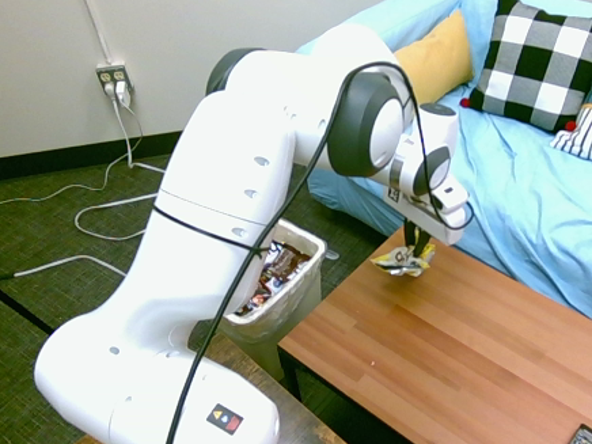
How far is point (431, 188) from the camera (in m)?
0.92
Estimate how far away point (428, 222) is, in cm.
107.1
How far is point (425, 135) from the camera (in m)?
0.91
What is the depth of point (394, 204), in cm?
113.6
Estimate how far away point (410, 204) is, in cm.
109.3
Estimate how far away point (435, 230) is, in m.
1.06
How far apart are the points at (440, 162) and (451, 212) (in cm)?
14.1
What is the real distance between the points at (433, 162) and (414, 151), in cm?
3.7
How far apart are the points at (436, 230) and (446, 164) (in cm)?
17.1
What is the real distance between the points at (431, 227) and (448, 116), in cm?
23.4
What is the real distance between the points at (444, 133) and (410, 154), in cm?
8.2
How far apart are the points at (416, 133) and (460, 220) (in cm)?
20.4
